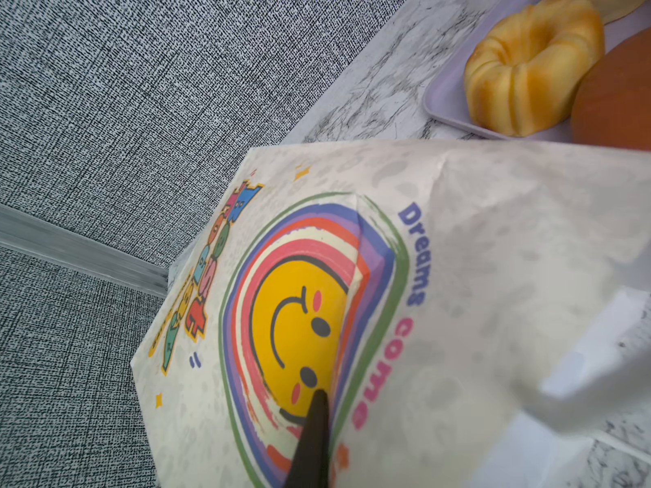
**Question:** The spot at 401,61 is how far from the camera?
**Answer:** 36.2cm.

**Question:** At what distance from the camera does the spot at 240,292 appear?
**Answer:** 13.1cm.

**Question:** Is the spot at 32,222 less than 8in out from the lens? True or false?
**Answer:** False.

